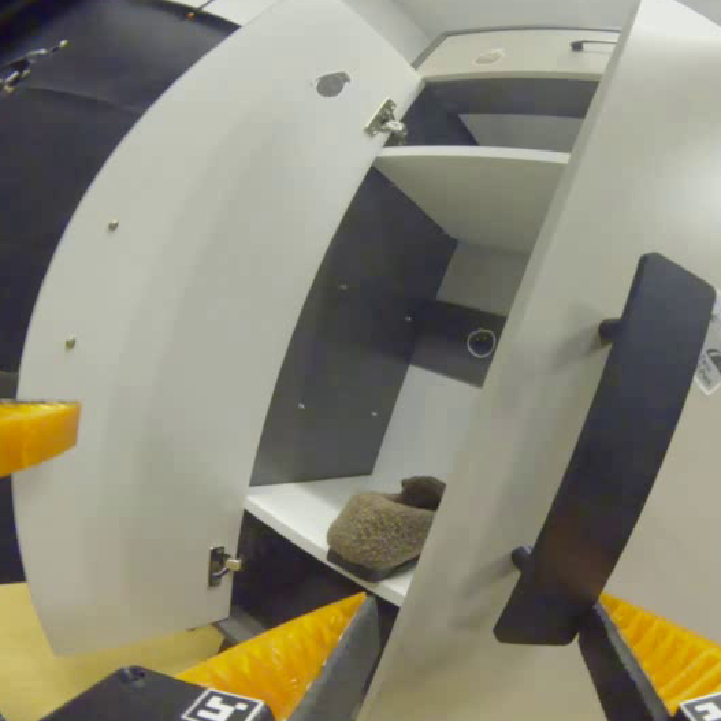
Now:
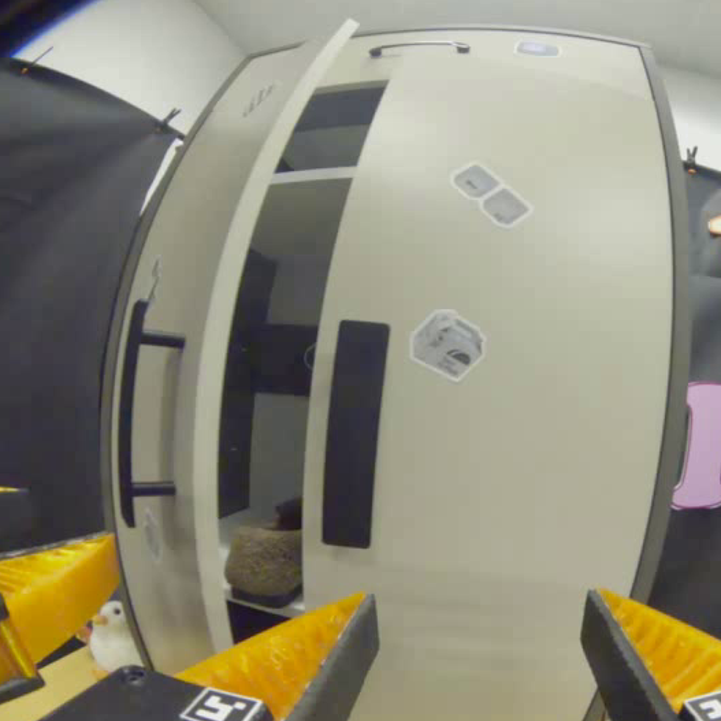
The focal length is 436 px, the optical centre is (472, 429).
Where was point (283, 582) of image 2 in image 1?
[386, 557]
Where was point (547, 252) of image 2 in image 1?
out of view
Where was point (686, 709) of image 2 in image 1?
on the gripper
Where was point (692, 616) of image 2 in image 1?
out of view
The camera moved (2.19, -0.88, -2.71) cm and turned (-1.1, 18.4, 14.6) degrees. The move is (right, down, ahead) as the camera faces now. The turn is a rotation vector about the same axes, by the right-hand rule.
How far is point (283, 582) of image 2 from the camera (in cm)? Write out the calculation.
Match in image 1: (386, 557)
Lens distortion: too large to triangulate
Depth by eye ≈ 33.2 cm
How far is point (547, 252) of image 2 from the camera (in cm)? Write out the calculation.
Match in image 1: out of view, so can't triangulate
Depth by eye ≈ 24.7 cm
